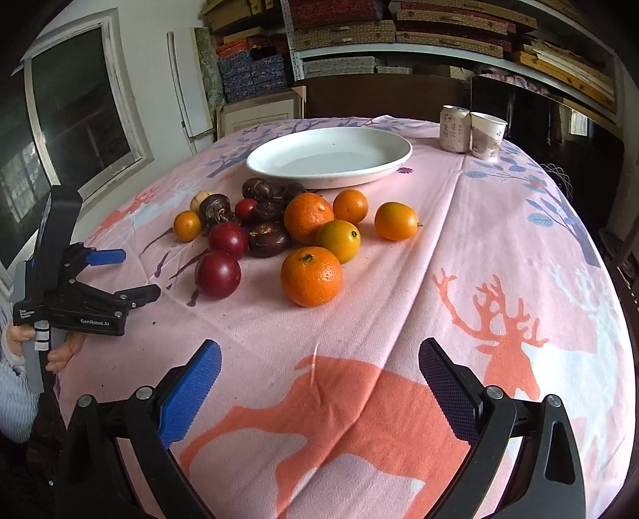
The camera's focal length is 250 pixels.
> If someone looks at a mirrored copy of this photo, which side, left or right, should they search for the paper cup?
A. left
B. right
A. left
> Tap the paper cup on its right side, camera view. Does the paper cup end up closer or farther, relative to the large orange @ (312,276)?
A. farther
B. closer
B. closer
> Suppose the gripper picks items starting from the bottom of the frame and working up. Which of the large orange @ (312,276) or the paper cup does it pick first?
A. the large orange
B. the paper cup
A. the large orange
